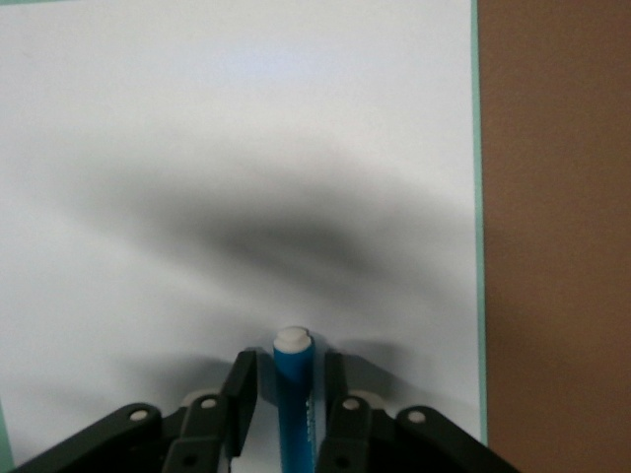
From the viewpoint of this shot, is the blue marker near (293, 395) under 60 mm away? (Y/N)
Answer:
N
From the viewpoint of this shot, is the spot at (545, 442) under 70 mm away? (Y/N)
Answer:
N
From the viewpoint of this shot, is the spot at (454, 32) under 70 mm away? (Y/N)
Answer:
N
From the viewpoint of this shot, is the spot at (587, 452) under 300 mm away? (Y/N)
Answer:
Y
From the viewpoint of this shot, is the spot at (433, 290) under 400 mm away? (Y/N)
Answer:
Y
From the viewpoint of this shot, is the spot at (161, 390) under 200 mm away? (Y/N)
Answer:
Y
